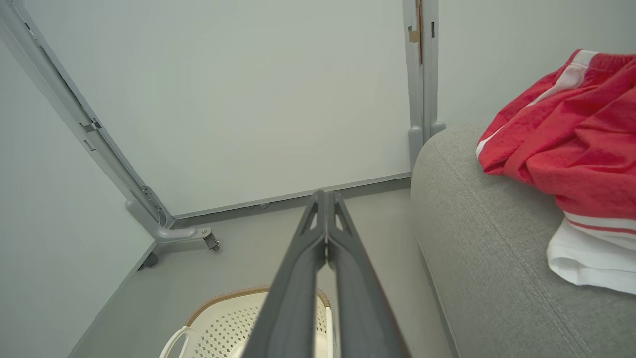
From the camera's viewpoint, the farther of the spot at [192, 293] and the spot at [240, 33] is the spot at [192, 293].
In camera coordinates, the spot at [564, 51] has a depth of 60.4 centimeters.
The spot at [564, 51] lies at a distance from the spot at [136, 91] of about 120.1 centimeters.
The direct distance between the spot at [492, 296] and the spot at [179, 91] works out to 83.8 centimeters.
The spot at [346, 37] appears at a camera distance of 62.0 centimeters.
